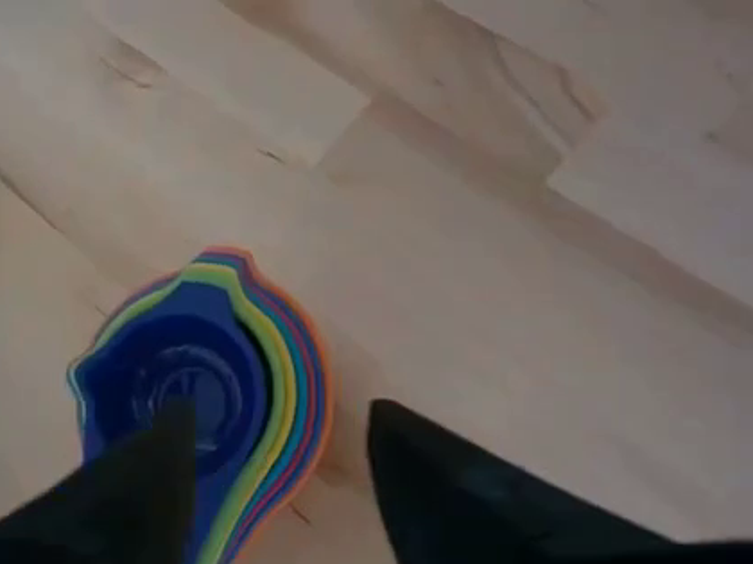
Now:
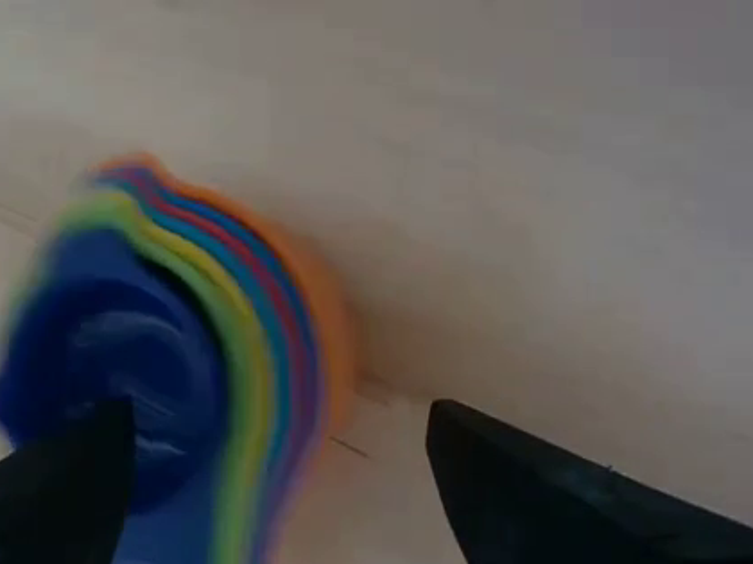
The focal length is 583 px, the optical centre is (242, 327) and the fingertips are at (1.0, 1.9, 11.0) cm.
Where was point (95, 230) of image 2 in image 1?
[209, 286]
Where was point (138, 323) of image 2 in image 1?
[212, 359]
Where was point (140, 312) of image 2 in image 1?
[216, 352]
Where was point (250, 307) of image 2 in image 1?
[294, 375]
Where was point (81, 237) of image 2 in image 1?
[197, 287]
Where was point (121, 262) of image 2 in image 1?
[223, 313]
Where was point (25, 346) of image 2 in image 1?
[125, 347]
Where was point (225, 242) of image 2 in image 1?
[290, 328]
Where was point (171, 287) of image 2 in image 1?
[252, 343]
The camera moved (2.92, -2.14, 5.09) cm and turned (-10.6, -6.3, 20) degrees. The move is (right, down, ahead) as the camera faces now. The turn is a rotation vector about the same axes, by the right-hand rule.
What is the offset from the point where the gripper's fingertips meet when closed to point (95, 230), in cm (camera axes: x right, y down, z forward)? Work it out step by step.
Match in image 1: (209, 286)
Lens distortion: small
With the camera's turn undone = (209, 286) rotated by (10.6, 6.3, -20) degrees = (241, 180)
Parallax in x = 241 - 95 = 146 px
Pixels from centre = 241 - 242 = -1 px
Depth = (focal length * move right - pixels from centre * move ahead) / parallax = (583 * 2.92 - (-1) * 5.09) / 146 = (1702.36 - (-5.09)) / 146 = 1707.45 / 146 = 11.7 cm
Right of the camera = (x - centre x) * depth / focal length = (95 - 242) * 11.7 / 583 = -3.0 cm
Down from the camera = (y - centre y) * depth / focal length = (230 - 327) * 11.7 / 583 = -1.9 cm
From the fingertips = (right, down, depth) - fingertips = (-3.0, -1.9, 11.7) - (1.0, 1.9, 11.0) = (-4.0, -3.8, 0.7) cm
Would the fingertips close on that exact spot? no
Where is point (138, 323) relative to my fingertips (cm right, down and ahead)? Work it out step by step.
Match in image 1: (212, 359)
Lens distortion: small
With the camera's turn undone = (212, 359) rotated by (10.6, 6.3, -20) degrees = (269, 250)
Parallax in x = 269 - 138 = 131 px
Pixels from centre = 269 - 242 = 27 px
Depth = (focal length * move right - pixels from centre * move ahead) / parallax = (583 * 2.92 - 27 * 5.09) / 131 = (1702.36 - 137.43) / 131 = 1564.93 / 131 = 11.9 cm
Right of the camera = (x - centre x) * depth / focal length = (138 - 242) * 11.9 / 583 = -2.1 cm
Down from the camera = (y - centre y) * depth / focal length = (323 - 327) * 11.9 / 583 = -0.1 cm
From the fingertips = (right, down, depth) - fingertips = (-2.1, -0.1, 11.9) - (1.0, 1.9, 11.0) = (-3.1, -2.0, 0.9) cm
Would the fingertips close on that exact spot? no
